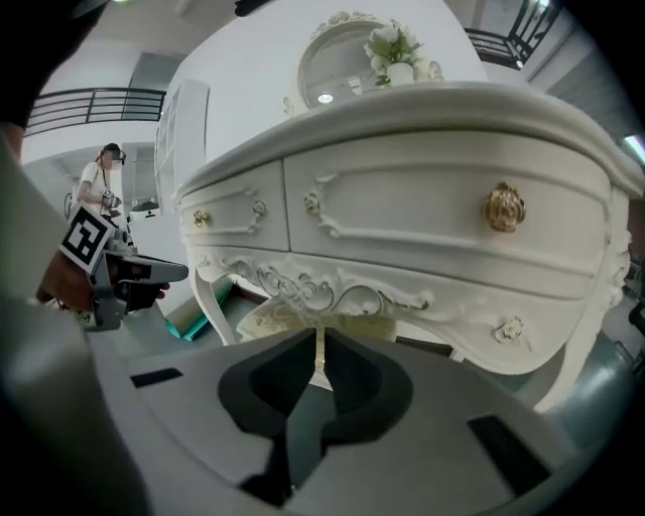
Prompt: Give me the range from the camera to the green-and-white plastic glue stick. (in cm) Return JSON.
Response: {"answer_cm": null}

